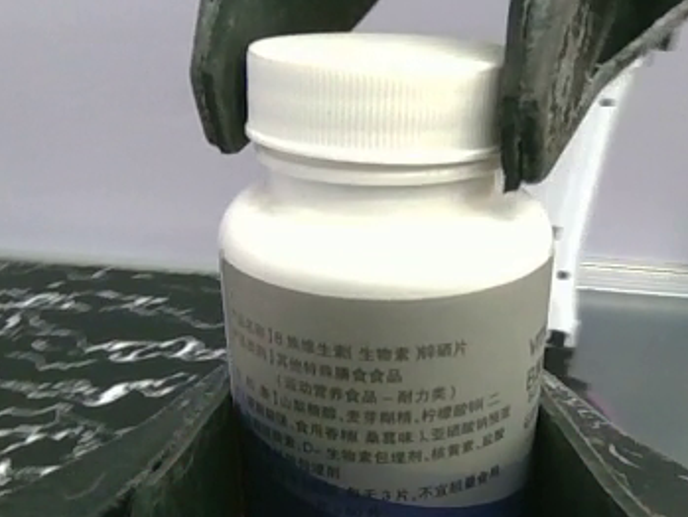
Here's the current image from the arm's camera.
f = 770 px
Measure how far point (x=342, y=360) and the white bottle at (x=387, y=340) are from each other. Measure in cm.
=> 0.7
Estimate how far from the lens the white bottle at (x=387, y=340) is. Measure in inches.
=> 3.9
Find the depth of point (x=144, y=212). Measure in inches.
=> 33.5
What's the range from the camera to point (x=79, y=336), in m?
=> 0.715
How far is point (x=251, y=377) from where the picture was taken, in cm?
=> 11.4
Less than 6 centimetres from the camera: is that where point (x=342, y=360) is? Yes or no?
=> No
